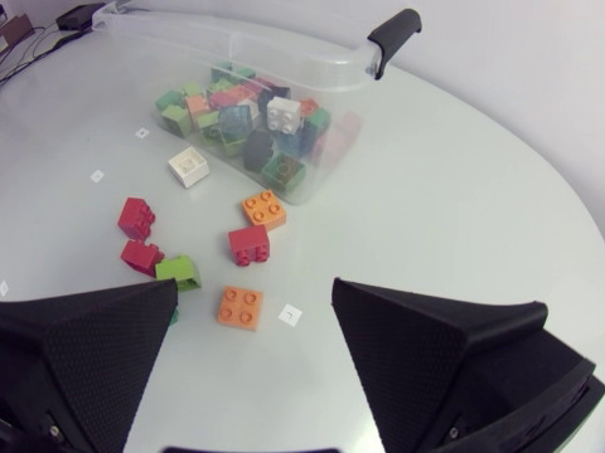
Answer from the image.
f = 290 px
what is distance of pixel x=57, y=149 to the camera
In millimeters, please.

About 301 millimeters.

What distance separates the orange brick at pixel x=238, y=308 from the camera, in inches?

Maybe 8.5 inches.

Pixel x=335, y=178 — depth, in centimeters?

About 30.9 centimeters from the camera.

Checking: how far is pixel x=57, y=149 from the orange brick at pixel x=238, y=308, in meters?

~0.372 meters

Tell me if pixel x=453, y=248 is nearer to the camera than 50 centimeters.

yep

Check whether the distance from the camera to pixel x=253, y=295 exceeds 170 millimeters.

yep

